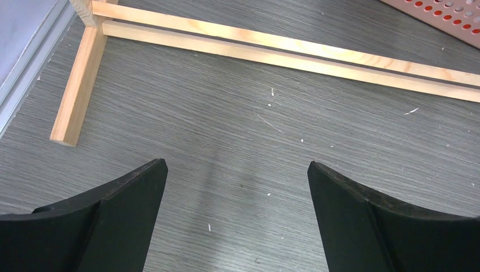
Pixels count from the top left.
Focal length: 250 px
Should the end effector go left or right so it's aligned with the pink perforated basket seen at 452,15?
right
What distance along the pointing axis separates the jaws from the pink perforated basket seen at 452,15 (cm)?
about 25.9 cm
